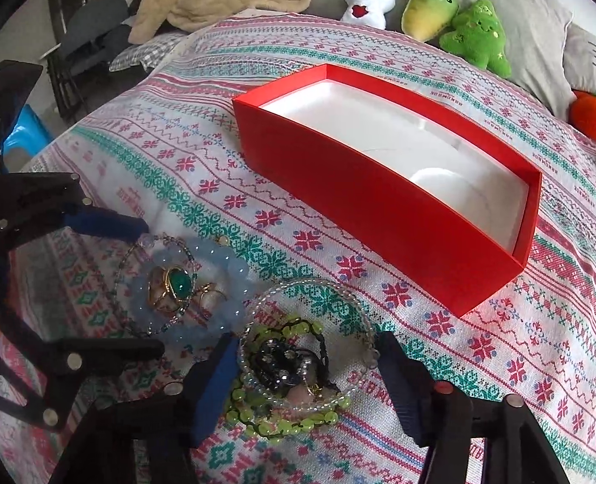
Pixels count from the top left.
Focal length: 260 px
Operator: What's the distance to point <256, 185> from the camera position?
[A] 110 millimeters [B] 284 millimeters [C] 69 millimeters [D] 177 millimeters
Robot: [D] 177 millimeters
Operator: camera to point <277, 450> distance pls
[A] 46 millimeters [B] 86 millimeters [C] 25 millimeters
Robot: [B] 86 millimeters
Operator: Point <383, 74> from point <256, 185>, distance?
[A] 72 millimeters [B] 134 millimeters [C] 249 millimeters [D] 463 millimeters
Robot: [C] 249 millimeters
Operator: I'd like the distance from the camera to point <383, 74>.
[A] 126 millimeters [B] 277 millimeters
Robot: [B] 277 millimeters
Operator: From where this photo was taken, how far away is point <471, 206>?
[A] 114 millimeters [B] 58 millimeters [C] 223 millimeters
Robot: [A] 114 millimeters
Operator: Please tell me the depth of point <246, 378> as seen from the camera.
[A] 293 millimeters [B] 102 millimeters [C] 173 millimeters
Robot: [B] 102 millimeters
Operator: What distance is point <439, 216> from the camera at?
[A] 92 millimeters [B] 57 millimeters [C] 36 millimeters
Robot: [A] 92 millimeters
Operator: how far apart point <228, 148> and point <439, 216>
[A] 107 millimeters [B] 160 millimeters
Robot: [B] 160 millimeters
